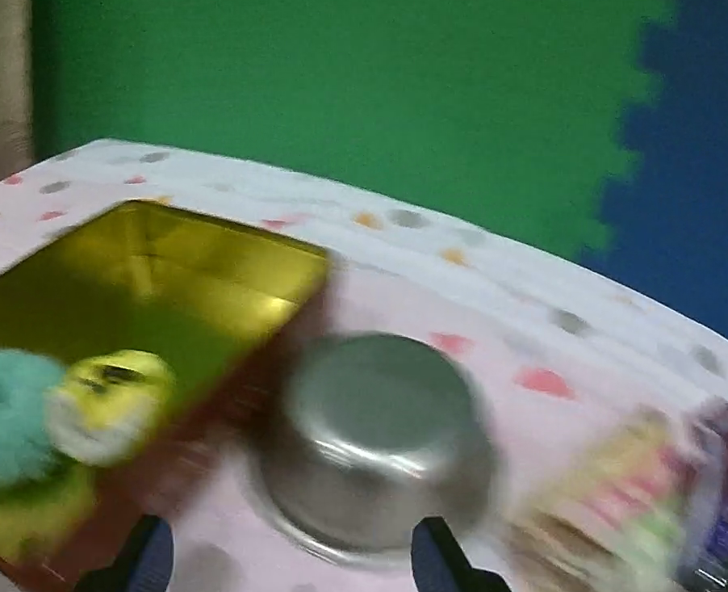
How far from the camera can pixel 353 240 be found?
0.404 meters

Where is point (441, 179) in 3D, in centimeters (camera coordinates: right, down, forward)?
(7.5, -11.2, 46.4)

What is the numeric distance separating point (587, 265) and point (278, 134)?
33.8 cm

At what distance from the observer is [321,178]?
1.653ft

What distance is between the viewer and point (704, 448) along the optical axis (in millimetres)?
197

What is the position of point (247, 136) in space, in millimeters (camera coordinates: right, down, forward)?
(-124, -182, 529)

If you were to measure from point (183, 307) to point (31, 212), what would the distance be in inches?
9.95

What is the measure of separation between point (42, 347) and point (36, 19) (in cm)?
64.9

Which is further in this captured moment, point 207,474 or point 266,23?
point 266,23

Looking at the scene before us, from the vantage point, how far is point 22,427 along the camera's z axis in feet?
0.590

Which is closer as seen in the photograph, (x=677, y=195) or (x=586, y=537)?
(x=586, y=537)

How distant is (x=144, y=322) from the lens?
0.290 metres

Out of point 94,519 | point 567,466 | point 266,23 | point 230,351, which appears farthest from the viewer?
point 266,23

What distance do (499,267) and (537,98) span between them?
15.8 cm

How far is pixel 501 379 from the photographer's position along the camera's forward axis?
0.946 ft

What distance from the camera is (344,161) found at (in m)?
0.496

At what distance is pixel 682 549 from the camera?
159 millimetres

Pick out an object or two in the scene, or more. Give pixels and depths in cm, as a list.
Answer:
- folded striped cloth (606, 520): 16.1 cm
- upturned metal bowl (379, 430): 19.3 cm
- tray (217, 254): 32.2 cm
